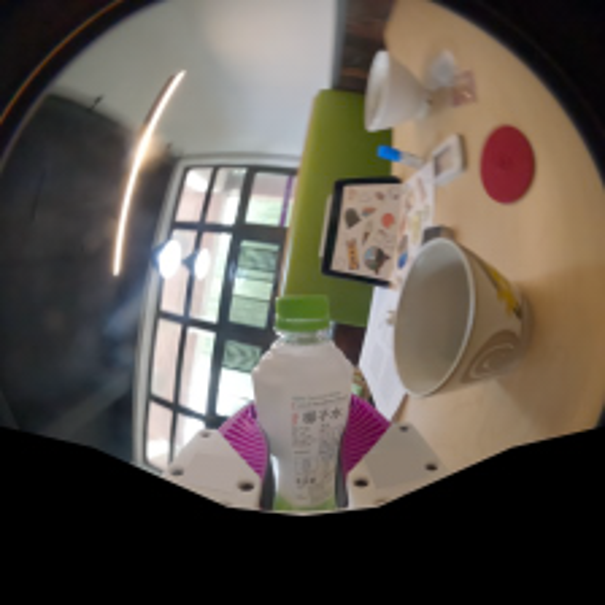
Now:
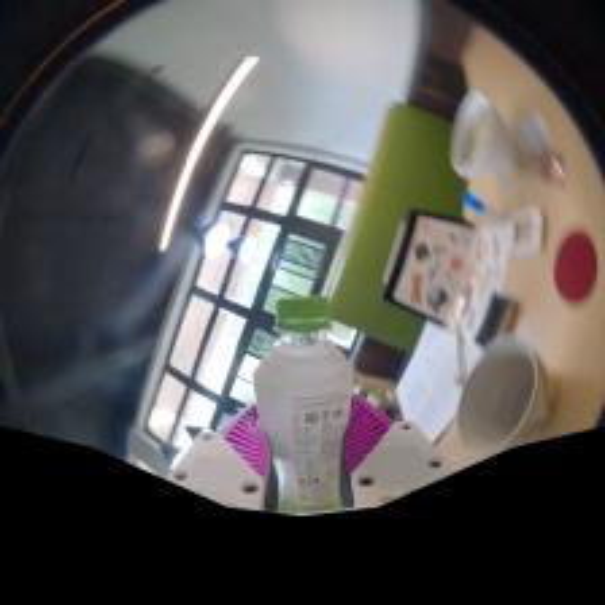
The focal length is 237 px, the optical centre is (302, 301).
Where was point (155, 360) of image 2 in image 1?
[137, 391]
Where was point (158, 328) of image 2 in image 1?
[132, 359]
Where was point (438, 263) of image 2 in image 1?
[370, 224]
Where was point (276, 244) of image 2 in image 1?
[230, 253]
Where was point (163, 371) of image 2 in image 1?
[147, 400]
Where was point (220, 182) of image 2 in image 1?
[167, 202]
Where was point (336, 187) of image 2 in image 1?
[280, 187]
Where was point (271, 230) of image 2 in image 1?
[224, 241]
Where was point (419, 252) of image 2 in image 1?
[350, 219]
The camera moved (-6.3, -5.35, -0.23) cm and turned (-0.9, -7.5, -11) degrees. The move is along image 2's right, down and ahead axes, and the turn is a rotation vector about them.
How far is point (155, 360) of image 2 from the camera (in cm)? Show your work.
Match in image 1: (137, 391)
Lens distortion: too large to triangulate
Estimated depth ≈ 300.9 cm
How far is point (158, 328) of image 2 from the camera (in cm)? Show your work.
Match in image 1: (132, 359)
Lens distortion: too large to triangulate
Estimated depth ≈ 298.6 cm
